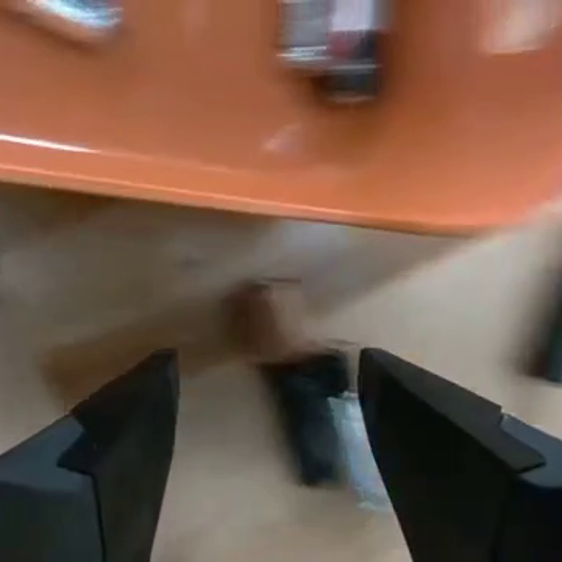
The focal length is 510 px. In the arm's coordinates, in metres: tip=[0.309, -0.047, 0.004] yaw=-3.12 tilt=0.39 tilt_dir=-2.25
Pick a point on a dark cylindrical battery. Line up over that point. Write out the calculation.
Dark cylindrical battery: at (303, 414)
Spot straight below the gripper: (253, 359)
Offset right in the image ≈ 0.011 m
Offset up in the image ≈ -0.013 m
Image right, in the arm's axes = (cos(yaw), sin(yaw)) = (cos(-3.12), sin(-3.12)) = (-1.000, -0.022)
Image up, in the arm's axes = (-sin(yaw), cos(yaw)) = (0.022, -1.000)
Move = offset right × image right + offset up × image up = 0.011 × (-1.000, -0.022) + (-0.013) × (0.022, -1.000) = (-0.011, 0.013) m
Goal = tip + move = (0.309, -0.047) + (-0.011, 0.013) = (0.298, -0.034) m
Length of the move = √((-0.011)² + 0.013²) = 0.017 m
Lined up already (within 0.02 m)? 0.017 < 0.02, so yes
